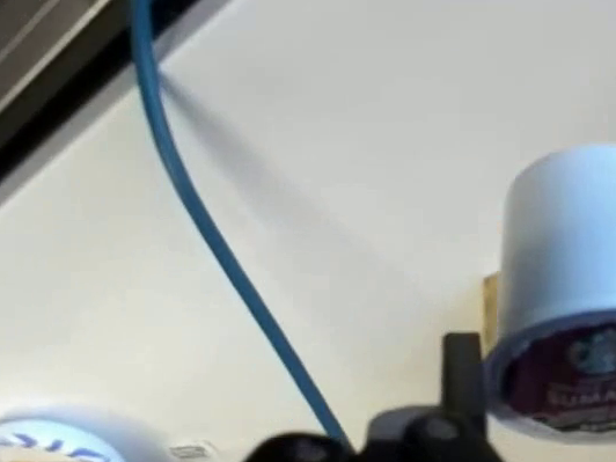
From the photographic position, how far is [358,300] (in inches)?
19.52

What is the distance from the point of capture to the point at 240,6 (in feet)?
1.238

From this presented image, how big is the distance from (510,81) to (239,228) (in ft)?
0.552

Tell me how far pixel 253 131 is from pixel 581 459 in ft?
1.129

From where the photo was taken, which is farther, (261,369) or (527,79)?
(261,369)

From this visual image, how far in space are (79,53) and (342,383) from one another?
249 mm

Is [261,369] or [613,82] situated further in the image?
[261,369]

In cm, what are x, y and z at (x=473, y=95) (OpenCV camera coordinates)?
(7.6, -6.3, 39.0)

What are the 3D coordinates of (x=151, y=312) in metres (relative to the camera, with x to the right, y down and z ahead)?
(-0.092, 0.049, 0.529)

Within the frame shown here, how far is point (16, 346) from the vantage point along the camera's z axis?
0.570m

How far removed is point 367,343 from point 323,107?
17.3cm

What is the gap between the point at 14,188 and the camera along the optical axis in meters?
0.481

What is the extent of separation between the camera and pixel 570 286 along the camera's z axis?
0.478 ft

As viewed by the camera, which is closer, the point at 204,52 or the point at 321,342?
the point at 204,52

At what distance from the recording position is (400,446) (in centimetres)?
12.2

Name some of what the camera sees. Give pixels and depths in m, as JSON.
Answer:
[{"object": "pod", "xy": [603, 242], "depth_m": 0.150}]

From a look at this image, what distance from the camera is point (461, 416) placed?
4.96 inches

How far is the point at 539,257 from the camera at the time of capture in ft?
0.516
